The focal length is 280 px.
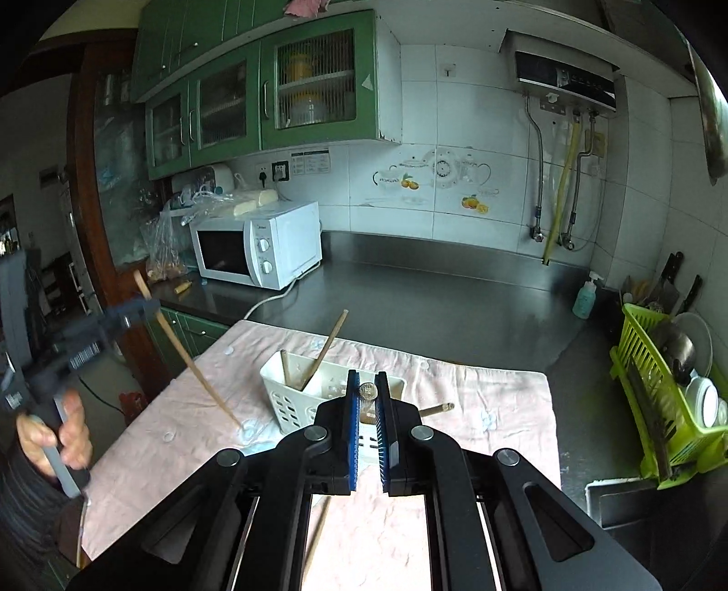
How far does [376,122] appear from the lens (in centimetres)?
59.1

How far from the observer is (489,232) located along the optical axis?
931 millimetres

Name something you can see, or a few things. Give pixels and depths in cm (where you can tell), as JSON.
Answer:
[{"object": "green dish rack", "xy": [664, 400]}, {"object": "white microwave", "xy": [255, 243], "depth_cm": 82.9}, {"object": "soap bottle", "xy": [585, 296], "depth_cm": 72.3}, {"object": "holder", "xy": [291, 400], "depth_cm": 35.9}, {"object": "steel counter", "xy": [432, 300], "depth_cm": 85.8}, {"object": "pink towel", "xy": [478, 400], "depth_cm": 48.8}]

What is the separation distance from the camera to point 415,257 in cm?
105.8

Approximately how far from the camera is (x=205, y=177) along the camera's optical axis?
3.248 feet

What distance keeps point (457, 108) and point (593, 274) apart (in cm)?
72.7

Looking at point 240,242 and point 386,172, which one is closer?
point 240,242

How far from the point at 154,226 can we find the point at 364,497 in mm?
1365

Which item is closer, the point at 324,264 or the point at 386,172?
the point at 386,172

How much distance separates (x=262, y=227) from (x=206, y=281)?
16.68 inches

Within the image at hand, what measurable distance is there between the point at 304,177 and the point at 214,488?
117.6 cm

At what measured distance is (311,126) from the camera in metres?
0.641

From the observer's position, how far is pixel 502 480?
0.185ft

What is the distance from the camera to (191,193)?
3.413 ft

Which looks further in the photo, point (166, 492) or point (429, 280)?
point (429, 280)

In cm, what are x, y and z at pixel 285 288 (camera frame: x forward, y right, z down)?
(93.7, -26.5, -7.2)

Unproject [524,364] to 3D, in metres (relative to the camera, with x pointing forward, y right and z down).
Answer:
(0.586, 0.389, 0.134)

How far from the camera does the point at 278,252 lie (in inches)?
33.22
